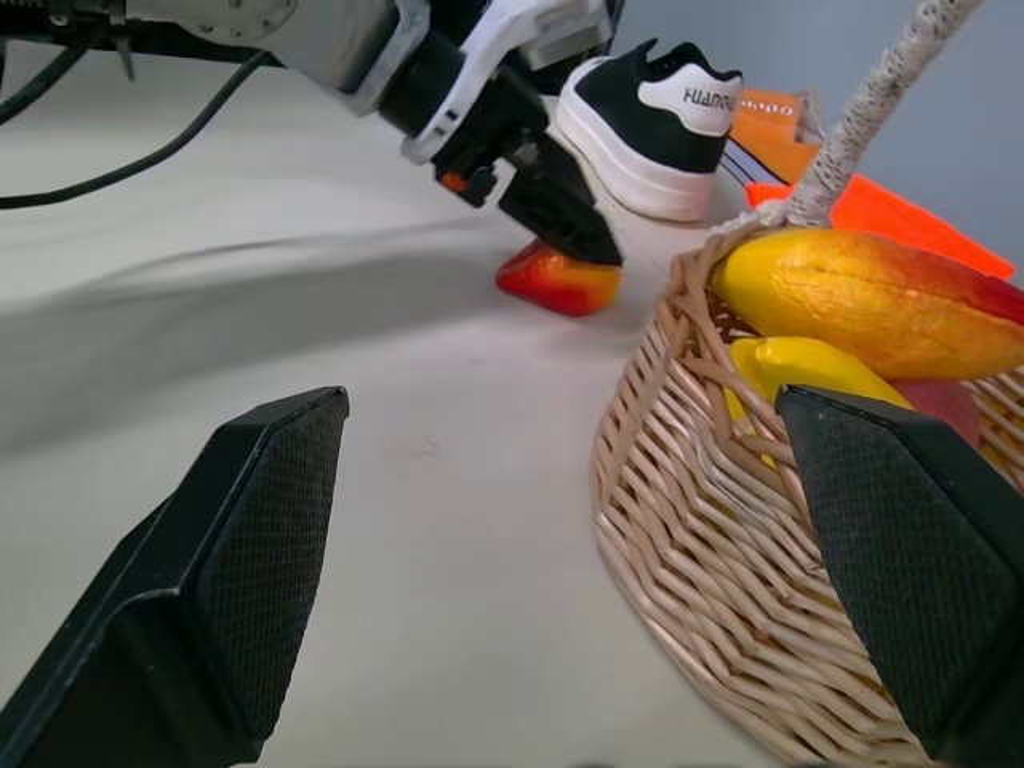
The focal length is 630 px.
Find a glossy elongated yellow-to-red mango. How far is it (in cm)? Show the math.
Pixel: (912, 312)
Edge pixels: (857, 357), (893, 242)
Apparent size = √((893 - 857)² + (357 - 242)²) = 121 px
Actual size ≈ 4.4 cm
Depth = focal length · actual size / apparent size = 630 · 4.4 / 121 = 22.9 cm
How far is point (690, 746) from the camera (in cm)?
19.2
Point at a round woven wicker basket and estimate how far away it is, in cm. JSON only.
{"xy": [706, 535], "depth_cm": 19.3}
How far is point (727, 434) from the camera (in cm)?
18.0
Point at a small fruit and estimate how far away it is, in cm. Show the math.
Pixel: (541, 276)
Edge pixels: (508, 262), (614, 298)
Apparent size = √((614 - 508)² + (298 - 262)²) = 112 px
Actual size ≈ 6.5 cm
Depth = focal length · actual size / apparent size = 630 · 6.5 / 112 = 36.6 cm
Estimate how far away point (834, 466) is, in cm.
8.7
